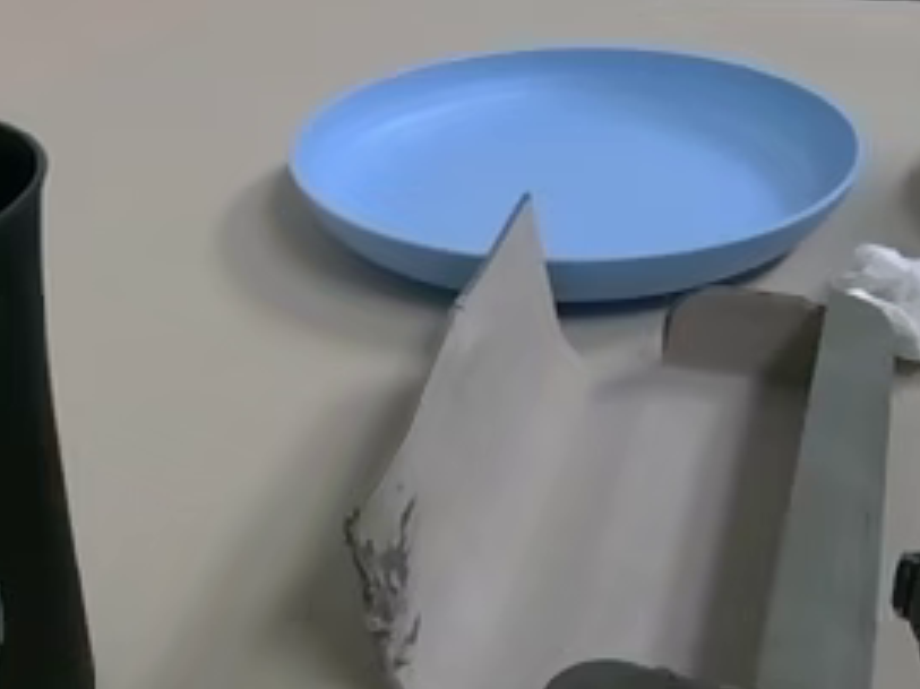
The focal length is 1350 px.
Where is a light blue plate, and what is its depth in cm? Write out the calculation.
Location: (673, 171)
Opposite edges: (293, 174), (853, 174)
Size in pixels = 853 - 293 = 560 px
Physical size: about 18.7 cm
Distance from the camera = focal length * physical size / size in pixels = 1350 * 18.7 / 560 = 45.1 cm
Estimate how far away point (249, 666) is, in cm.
29.7
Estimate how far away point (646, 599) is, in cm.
30.0
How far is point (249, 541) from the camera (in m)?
0.333
